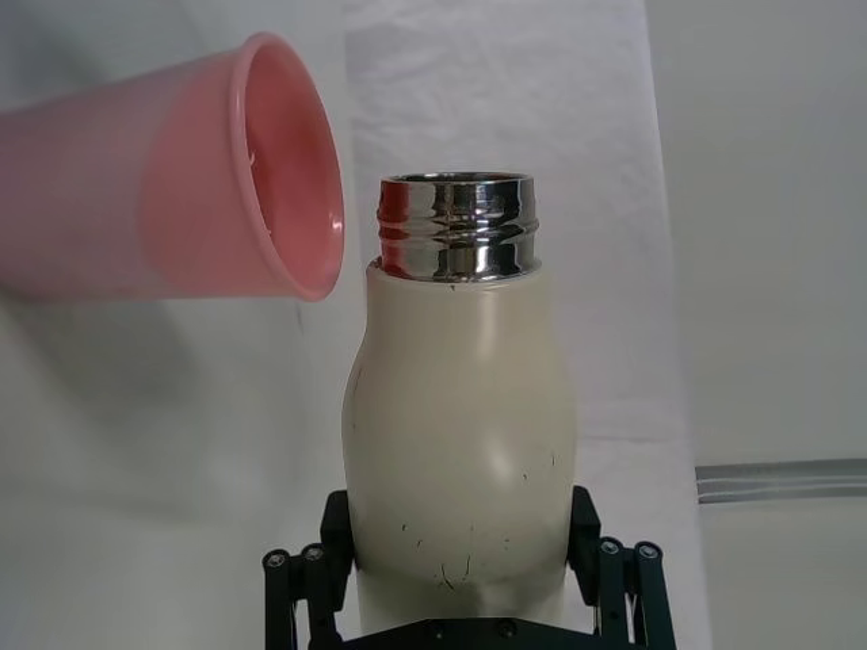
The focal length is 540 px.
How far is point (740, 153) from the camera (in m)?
0.76
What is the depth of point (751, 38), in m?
0.75
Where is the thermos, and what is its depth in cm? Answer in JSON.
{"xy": [459, 421], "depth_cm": 13.1}
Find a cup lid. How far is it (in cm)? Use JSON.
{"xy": [205, 178], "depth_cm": 11.1}
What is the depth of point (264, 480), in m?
0.28
